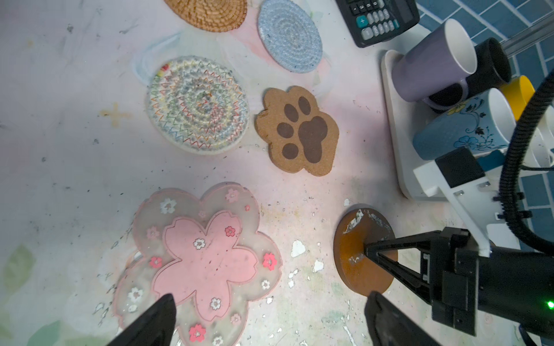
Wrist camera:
### camera to the surface at (x=252, y=22) distance pls
A. 13.0 centimetres B. 51.8 centimetres C. 26.0 centimetres D. 103.4 centimetres
C.

### Does the amber disc at pixel (x=351, y=234) lie farther from the camera than the flower mat at pixel (x=207, y=257)?
A. Yes B. No
A.

### Tell me the distance from the camera to the surface at (x=64, y=264).
A. 15.1 centimetres B. 27.8 centimetres
A.

